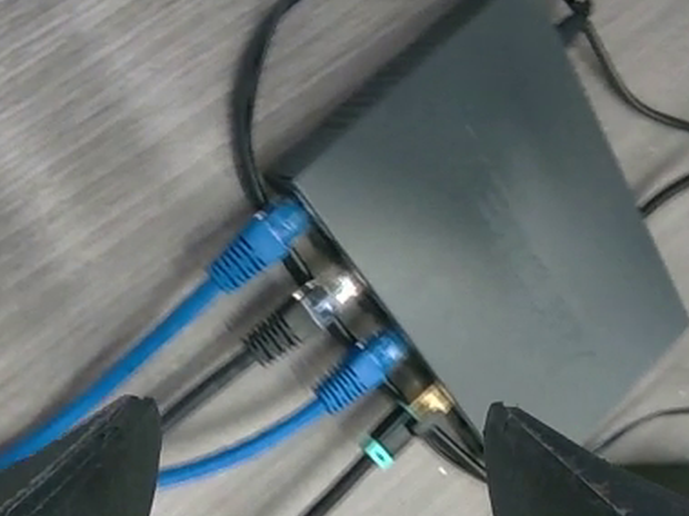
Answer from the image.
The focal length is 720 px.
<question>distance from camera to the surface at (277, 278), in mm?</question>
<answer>233 mm.</answer>
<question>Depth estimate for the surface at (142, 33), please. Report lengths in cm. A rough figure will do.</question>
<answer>20 cm.</answer>
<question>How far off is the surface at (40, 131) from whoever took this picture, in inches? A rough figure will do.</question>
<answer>8 in.</answer>
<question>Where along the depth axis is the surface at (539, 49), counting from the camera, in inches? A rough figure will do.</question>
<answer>9 in.</answer>
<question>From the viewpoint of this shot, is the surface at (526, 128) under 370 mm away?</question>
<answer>Yes.</answer>
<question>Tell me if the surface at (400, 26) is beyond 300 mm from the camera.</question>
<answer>No.</answer>
